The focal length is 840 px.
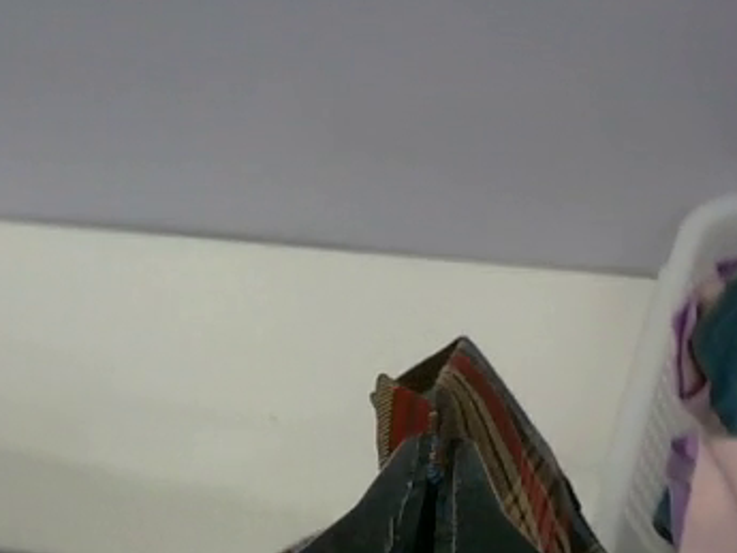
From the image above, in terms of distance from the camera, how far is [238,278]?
27.16 inches

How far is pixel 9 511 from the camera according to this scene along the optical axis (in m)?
0.634

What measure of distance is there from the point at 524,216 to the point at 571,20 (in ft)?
0.590

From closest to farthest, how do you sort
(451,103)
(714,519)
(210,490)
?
1. (714,519)
2. (451,103)
3. (210,490)

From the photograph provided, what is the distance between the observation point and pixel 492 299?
0.621 meters

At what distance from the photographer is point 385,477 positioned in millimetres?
121

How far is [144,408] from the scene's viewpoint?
0.649 meters

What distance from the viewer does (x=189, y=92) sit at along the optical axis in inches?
22.05

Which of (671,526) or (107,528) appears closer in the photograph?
(671,526)

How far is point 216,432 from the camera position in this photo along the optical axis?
623 mm

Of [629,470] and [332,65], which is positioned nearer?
[629,470]

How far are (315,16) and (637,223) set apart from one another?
24.5cm

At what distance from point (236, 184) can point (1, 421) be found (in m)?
0.262

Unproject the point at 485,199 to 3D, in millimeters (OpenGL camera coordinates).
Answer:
(81, 52, -574)

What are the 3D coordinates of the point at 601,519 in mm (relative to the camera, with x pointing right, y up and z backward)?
(124, -129, -427)

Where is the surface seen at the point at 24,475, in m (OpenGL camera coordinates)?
(-0.255, -0.149, -0.646)

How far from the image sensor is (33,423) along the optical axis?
0.668 meters

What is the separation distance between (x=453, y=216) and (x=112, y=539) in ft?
1.090

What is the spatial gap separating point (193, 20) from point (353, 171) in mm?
144

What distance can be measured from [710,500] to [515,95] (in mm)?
253

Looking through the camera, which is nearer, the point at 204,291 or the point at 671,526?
the point at 671,526

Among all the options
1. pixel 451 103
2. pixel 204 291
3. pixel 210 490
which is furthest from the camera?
pixel 204 291

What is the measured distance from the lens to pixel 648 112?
18.18 inches
